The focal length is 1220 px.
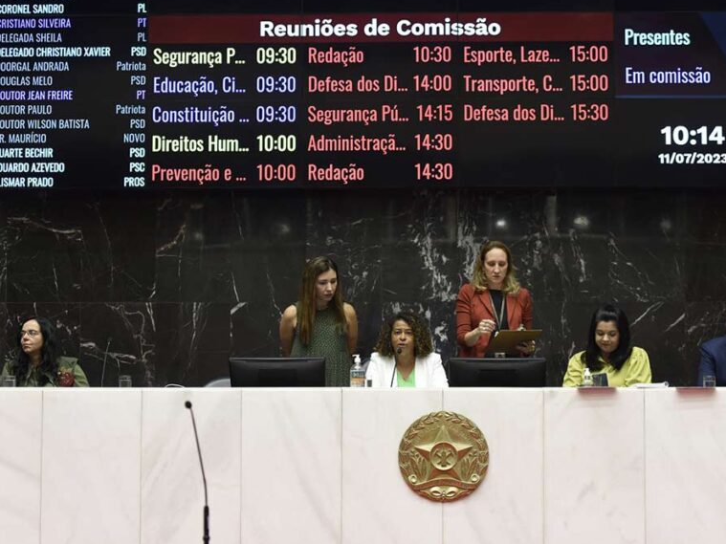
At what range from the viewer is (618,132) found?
8123 millimetres

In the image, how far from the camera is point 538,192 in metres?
8.44

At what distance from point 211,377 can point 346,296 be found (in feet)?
3.56

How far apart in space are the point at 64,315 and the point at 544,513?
13.4ft

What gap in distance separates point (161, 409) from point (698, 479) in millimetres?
2634

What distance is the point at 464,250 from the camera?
27.8ft

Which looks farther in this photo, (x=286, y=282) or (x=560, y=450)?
(x=286, y=282)

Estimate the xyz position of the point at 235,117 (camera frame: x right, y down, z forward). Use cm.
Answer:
(-85, -104, 823)

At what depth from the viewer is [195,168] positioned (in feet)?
27.0

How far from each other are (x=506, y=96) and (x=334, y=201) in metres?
1.39

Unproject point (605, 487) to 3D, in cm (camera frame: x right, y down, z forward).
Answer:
(117, 104, 586)

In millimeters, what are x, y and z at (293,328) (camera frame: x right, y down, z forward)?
(-414, 335, 7275)

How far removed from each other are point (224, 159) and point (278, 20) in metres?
1.01

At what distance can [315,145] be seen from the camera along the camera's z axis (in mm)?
8210

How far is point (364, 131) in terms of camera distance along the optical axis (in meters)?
8.18

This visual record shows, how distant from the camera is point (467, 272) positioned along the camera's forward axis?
8.46 metres

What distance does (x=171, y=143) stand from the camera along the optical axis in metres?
8.25

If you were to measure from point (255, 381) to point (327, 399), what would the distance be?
409mm

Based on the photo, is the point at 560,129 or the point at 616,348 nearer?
the point at 616,348

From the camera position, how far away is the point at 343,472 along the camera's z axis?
595 centimetres
